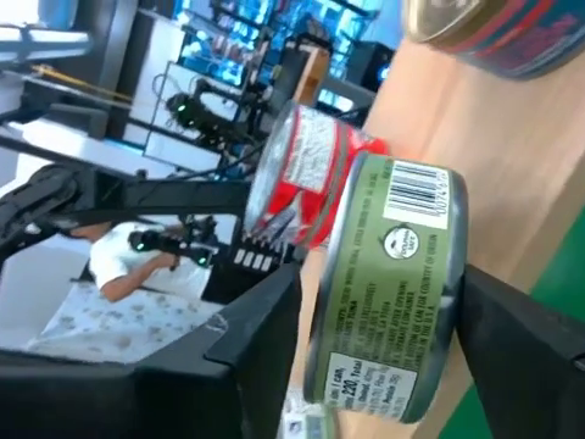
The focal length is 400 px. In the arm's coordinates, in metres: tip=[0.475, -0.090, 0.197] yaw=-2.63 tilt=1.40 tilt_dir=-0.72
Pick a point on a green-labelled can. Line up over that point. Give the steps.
Green-labelled can: pixel (384, 293)
Spot straight below the gripper: (385, 284)
Gap right in the picture: about 0.006 m
Gap up in the picture: about -0.009 m
Picture right, in the arm's axes = (cos(yaw), sin(yaw)) = (cos(-2.63), sin(-2.63)) = (-0.872, -0.490)
Picture up, in the arm's axes = (-sin(yaw), cos(yaw)) = (0.490, -0.872)
Move = gap right * picture right + gap up * picture up = 0.006 * (-0.872, -0.490) + (-0.009) * (0.490, -0.872) = (-0.010, 0.005) m
Target = tip + move = (0.475, -0.090) + (-0.010, 0.005) = (0.465, -0.085) m
Length of the move = sqrt((-0.010)^2 + 0.005^2) = 0.011 m
Lined up already (within 0.02 m)? 0.011 < 0.02, so yes
